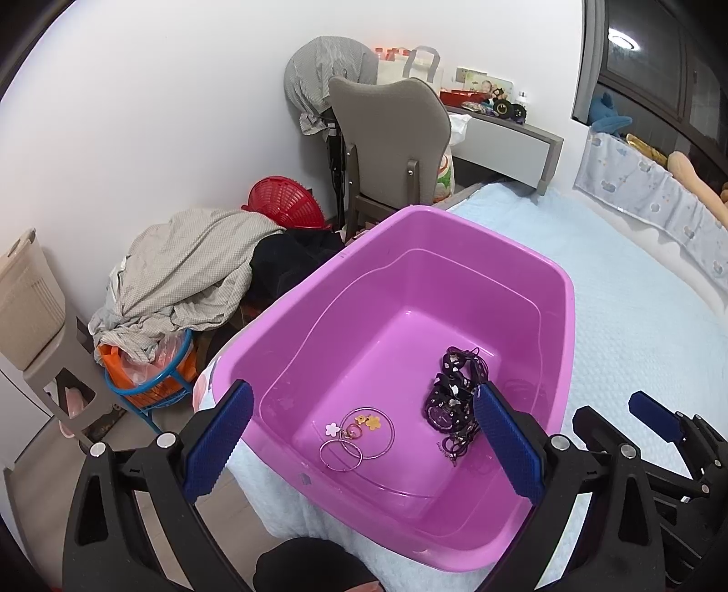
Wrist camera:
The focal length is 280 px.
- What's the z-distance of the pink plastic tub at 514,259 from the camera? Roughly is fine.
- 33cm
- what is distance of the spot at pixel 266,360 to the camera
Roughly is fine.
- 23cm
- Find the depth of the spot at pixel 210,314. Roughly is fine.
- 73cm
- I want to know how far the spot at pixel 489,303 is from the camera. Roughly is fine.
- 39cm
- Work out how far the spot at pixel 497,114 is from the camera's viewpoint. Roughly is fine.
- 80cm
